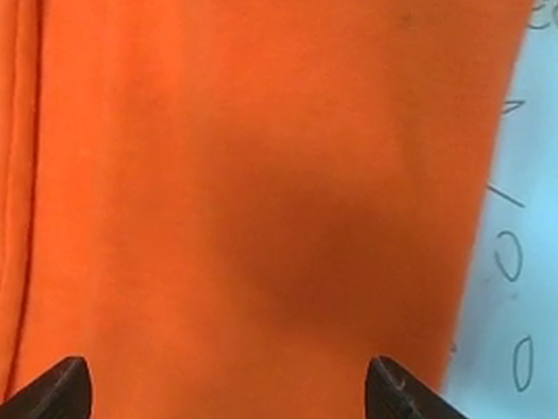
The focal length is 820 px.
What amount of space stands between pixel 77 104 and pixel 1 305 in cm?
6.3

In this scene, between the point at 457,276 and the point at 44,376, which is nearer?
the point at 44,376

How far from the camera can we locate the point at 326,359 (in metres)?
0.20

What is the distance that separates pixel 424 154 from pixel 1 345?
0.435 ft

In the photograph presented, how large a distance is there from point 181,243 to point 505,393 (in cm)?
8.3

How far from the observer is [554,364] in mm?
176

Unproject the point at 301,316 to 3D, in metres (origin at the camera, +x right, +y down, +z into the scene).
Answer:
(0.005, 0.026, 0.194)

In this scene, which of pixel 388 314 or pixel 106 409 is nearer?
pixel 388 314

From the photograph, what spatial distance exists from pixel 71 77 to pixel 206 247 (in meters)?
0.05

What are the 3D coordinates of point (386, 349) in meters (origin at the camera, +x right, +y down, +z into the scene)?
(0.025, 0.033, 0.189)

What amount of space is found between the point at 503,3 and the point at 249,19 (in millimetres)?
53

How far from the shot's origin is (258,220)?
0.19 meters

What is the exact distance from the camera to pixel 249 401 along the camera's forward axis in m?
0.20

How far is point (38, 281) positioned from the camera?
0.728 feet

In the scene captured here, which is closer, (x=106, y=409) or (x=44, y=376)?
(x=44, y=376)

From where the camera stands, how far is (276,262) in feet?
0.63

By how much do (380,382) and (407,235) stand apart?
5.1 cm

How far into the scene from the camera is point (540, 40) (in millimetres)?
162

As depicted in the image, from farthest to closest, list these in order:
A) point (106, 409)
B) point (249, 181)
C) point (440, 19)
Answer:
point (106, 409) > point (249, 181) > point (440, 19)

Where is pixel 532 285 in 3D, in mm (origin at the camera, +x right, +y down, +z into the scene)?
(53, 16, 174)

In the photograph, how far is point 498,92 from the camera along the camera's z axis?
16.7 cm

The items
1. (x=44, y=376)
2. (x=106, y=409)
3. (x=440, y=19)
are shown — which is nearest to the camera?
(x=44, y=376)

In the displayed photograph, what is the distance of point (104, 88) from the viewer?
0.651 feet
